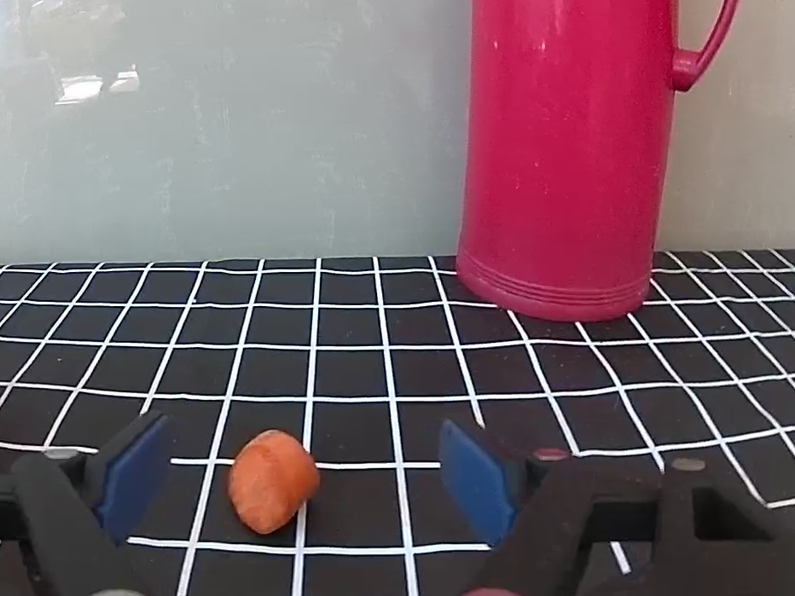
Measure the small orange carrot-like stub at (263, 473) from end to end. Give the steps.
True size ≈ 3.1 cm
Opposite edges: (241, 447), (298, 514)
Size in the image = √((298 - 241)² + (514 - 447)²) = 88 px
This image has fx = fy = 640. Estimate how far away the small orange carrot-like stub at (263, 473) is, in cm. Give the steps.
Depth = focal length × true size / size in the image = 640 × 3.1 / 88 = 22.5 cm
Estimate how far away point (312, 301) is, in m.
0.382
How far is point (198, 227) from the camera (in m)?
0.470
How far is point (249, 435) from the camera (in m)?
0.269
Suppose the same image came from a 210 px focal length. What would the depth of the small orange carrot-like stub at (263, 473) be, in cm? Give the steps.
Depth = focal length × true size / size in the image = 210 × 3.1 / 88 = 7.4 cm
